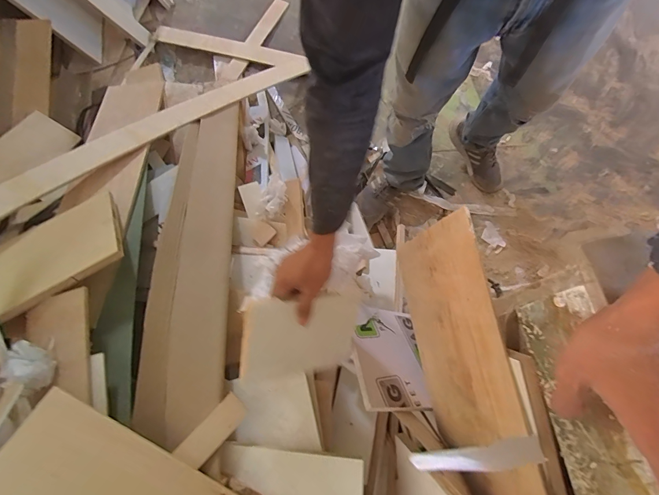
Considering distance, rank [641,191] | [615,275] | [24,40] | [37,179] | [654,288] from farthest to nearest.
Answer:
[641,191] → [24,40] → [37,179] → [615,275] → [654,288]

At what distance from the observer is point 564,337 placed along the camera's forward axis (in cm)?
34.0

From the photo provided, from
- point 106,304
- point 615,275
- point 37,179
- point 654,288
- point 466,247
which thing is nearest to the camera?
point 654,288

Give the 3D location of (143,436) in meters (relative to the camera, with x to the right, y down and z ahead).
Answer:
(-0.295, 0.299, 0.532)

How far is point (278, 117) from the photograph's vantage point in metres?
1.290

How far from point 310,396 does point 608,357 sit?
450 mm

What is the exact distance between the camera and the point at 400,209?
116.5 cm

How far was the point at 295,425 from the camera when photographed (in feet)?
1.878

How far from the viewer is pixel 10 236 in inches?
31.56

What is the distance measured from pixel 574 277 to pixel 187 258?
0.672 metres

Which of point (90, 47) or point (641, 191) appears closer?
point (641, 191)

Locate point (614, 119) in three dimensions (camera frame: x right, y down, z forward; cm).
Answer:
(105.2, -47.1, 124.4)

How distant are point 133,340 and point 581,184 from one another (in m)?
1.428

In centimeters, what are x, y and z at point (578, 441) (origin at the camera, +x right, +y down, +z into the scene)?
(24.9, 19.4, 33.7)

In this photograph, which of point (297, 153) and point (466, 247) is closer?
point (466, 247)

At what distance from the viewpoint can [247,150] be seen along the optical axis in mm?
1100

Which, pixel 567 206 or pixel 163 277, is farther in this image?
pixel 567 206

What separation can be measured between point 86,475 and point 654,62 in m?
2.078

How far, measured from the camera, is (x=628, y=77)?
1.291 meters

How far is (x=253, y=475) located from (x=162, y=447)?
148 millimetres

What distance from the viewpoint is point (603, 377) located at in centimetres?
24.5

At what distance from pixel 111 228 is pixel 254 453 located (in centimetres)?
51.6

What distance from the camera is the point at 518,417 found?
40.1 cm
